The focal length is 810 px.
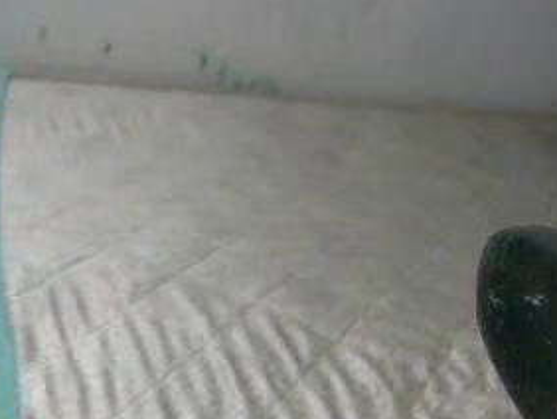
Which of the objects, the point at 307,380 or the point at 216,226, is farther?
the point at 216,226

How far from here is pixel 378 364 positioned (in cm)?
79.7

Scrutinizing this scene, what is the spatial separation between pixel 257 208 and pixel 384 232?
16.8 centimetres

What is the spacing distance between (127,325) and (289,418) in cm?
18.3

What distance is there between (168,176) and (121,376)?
17.57 inches

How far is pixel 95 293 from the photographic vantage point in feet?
2.635

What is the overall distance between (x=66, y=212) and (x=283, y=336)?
1.040 ft

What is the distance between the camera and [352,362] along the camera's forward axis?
0.788 meters

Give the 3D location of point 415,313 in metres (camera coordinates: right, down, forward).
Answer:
(0.147, 0.113, 0.900)

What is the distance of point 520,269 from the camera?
0.097 m

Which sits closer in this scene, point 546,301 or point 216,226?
point 546,301

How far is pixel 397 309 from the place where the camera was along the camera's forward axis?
0.901m

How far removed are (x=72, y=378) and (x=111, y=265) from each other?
0.649 feet

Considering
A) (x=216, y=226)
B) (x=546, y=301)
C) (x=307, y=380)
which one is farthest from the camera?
(x=216, y=226)

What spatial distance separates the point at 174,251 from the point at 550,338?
2.740 feet

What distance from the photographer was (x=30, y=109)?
3.989ft

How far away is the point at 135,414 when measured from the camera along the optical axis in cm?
65.8

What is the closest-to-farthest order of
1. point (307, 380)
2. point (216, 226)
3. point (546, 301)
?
1. point (546, 301)
2. point (307, 380)
3. point (216, 226)

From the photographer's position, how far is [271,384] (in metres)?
0.732

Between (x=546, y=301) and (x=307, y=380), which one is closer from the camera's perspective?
(x=546, y=301)

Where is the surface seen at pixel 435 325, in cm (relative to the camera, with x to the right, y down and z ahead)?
(16.6, 12.3, 88.7)

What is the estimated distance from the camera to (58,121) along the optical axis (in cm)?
119.7

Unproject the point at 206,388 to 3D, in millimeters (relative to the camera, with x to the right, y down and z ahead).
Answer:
(-64, 157, 706)
